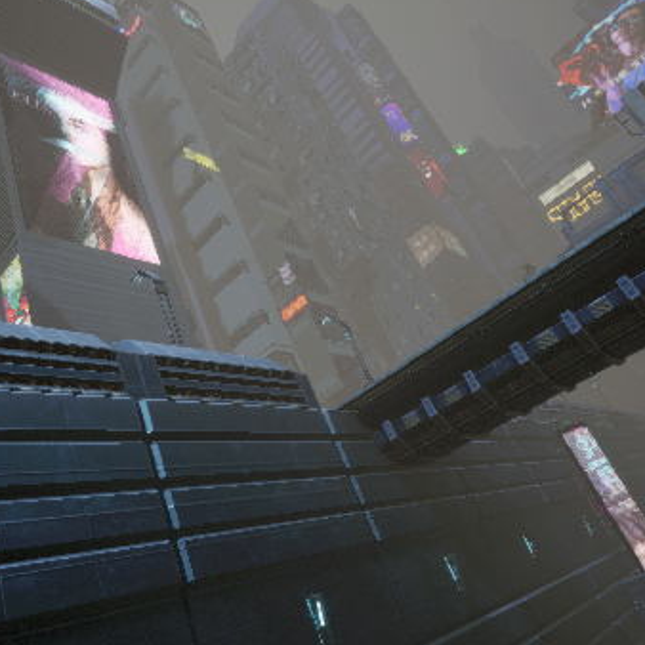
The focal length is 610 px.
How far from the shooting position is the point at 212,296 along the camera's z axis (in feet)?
198

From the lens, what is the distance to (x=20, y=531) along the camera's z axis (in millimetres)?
8438

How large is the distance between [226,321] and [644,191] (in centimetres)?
3540

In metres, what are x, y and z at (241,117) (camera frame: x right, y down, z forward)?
(-10.05, -24.78, 73.15)

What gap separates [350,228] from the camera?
74.5 m

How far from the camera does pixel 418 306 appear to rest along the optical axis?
69737mm

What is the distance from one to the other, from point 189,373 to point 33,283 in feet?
52.1

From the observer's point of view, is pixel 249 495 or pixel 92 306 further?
pixel 92 306

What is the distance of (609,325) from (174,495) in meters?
10.4

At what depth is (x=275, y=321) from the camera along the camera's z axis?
56922 mm

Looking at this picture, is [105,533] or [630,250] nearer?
[105,533]

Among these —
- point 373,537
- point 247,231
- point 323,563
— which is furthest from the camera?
point 247,231

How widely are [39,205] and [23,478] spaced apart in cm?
4310

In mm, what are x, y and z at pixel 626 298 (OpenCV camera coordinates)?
(6499, -517, 14127)

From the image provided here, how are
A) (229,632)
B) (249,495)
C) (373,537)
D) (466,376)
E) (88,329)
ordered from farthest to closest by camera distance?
(88,329)
(466,376)
(373,537)
(249,495)
(229,632)

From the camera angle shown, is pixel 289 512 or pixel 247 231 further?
pixel 247 231

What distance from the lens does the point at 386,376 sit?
16.6 metres

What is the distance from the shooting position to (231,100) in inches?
2919

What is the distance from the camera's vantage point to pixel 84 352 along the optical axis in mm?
12032

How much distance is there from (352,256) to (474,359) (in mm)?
56866

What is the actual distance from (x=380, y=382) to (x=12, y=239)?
65.7ft

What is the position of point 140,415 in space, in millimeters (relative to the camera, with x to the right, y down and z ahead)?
(-3612, 1820, 11663)

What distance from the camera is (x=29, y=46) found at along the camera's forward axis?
117ft
